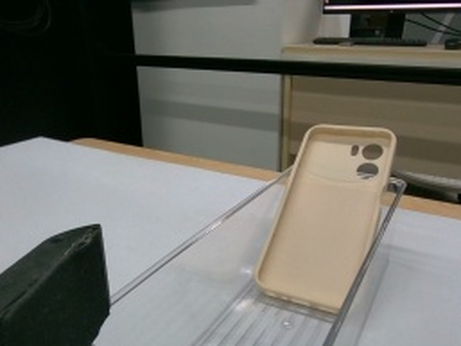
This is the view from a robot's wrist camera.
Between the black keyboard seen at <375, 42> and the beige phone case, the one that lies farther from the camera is the black keyboard.
